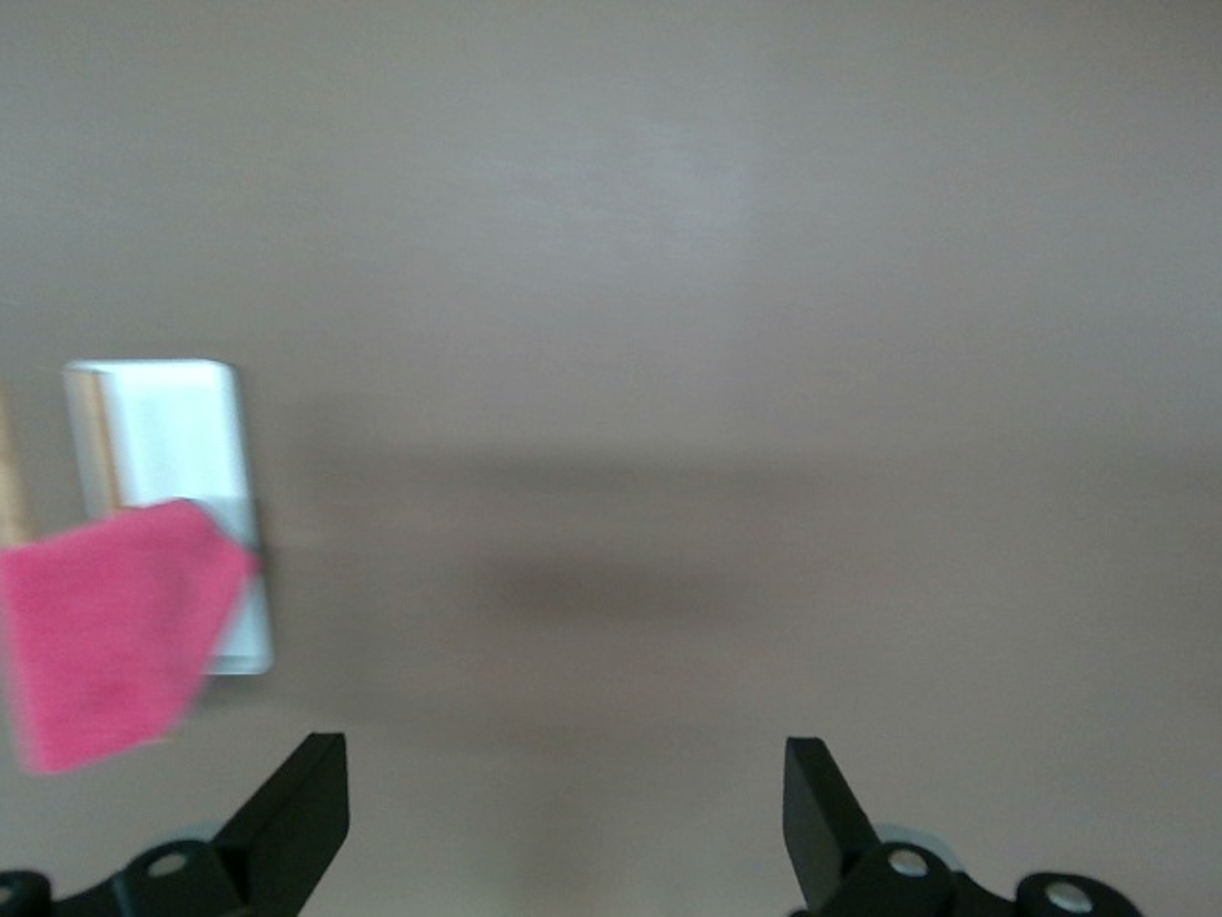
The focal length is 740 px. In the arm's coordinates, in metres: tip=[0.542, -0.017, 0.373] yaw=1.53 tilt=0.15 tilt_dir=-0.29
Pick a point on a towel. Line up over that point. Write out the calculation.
Towel: at (117, 606)
Going straight down, the gripper lands at: (622, 431)
Gap right in the image ≈ -0.298 m
Gap up in the image ≈ -0.079 m
Image right, in the arm's axes = (cos(yaw), sin(yaw)) = (cos(1.53), sin(1.53)) = (0.041, 0.999)
Image up, in the arm's axes = (-sin(yaw), cos(yaw)) = (-0.999, 0.041)
Move = gap right × image right + gap up × image up = -0.298 × (0.041, 0.999) + (-0.079) × (-0.999, 0.041) = (0.067, -0.301) m
Goal = tip + move = (0.542, -0.017) + (0.067, -0.301) = (0.609, -0.318) m
Distance to move = √(0.067² + (-0.301)²) = 0.308 m
Already lined up (within 0.02 m)? 0.308 ≥ 0.02, so no
